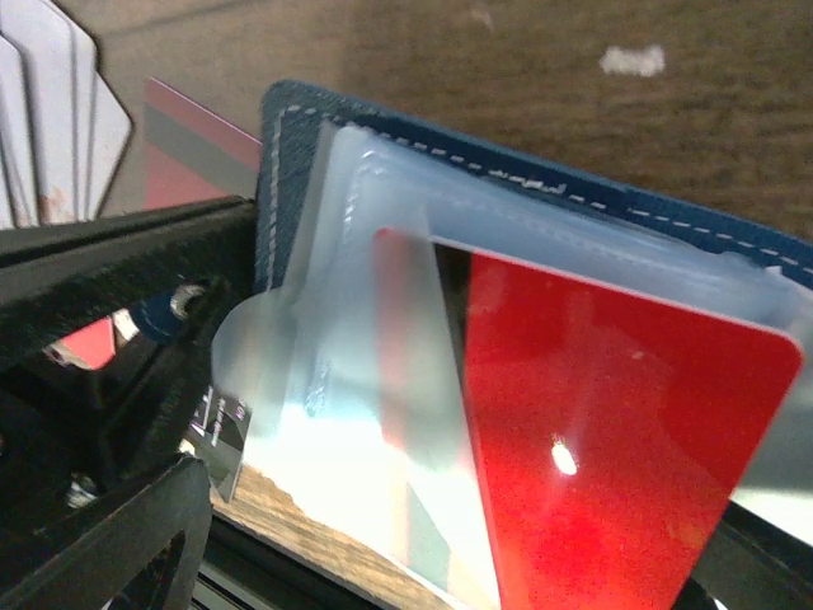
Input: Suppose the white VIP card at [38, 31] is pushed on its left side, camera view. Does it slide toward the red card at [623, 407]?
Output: Yes.
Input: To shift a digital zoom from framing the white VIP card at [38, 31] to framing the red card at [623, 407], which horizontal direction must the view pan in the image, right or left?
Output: Right.
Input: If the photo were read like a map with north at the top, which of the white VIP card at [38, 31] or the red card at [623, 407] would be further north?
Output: The white VIP card.
